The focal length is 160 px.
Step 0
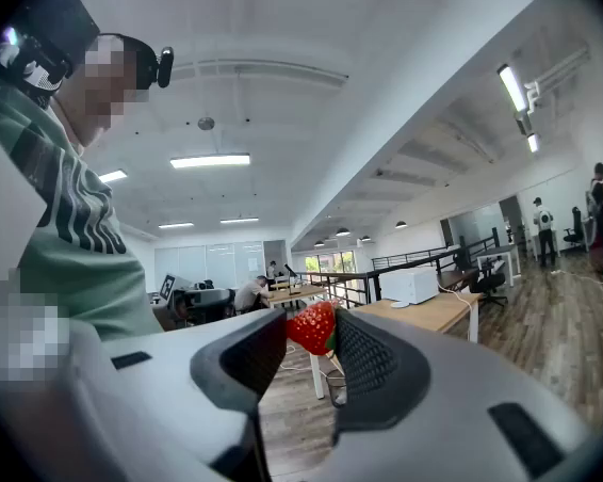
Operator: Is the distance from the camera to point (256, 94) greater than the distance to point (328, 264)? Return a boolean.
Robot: false
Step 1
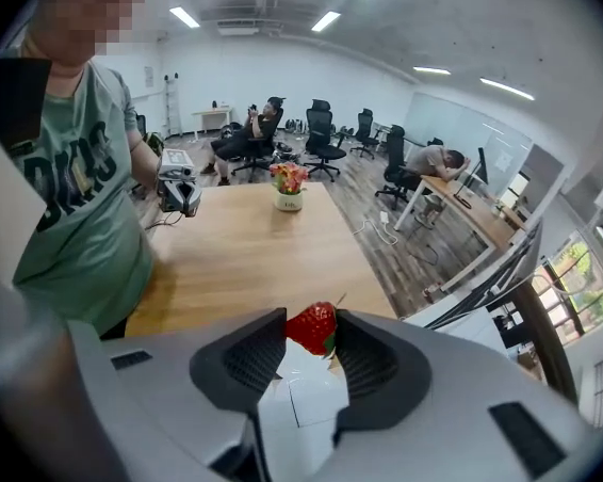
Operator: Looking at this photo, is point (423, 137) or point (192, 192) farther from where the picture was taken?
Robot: Point (423, 137) is further.
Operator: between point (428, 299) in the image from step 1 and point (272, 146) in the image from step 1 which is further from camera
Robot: Point (272, 146) in the image from step 1 is more distant.
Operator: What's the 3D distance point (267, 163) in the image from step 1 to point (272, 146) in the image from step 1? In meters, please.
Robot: Somewhere around 0.47m.
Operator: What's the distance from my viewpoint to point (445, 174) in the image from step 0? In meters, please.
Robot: Roughly 4.41m from the viewpoint.
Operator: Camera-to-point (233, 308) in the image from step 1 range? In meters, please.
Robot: It's 0.40m away.
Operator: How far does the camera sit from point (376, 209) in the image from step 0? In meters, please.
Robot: Estimated at 6.47m.
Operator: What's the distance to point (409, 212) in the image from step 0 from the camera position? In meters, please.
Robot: It's 6.44m away.
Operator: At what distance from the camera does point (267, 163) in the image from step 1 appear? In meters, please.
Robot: Depth: 2.47m.
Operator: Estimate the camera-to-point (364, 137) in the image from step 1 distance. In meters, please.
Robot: Roughly 3.41m from the viewpoint.
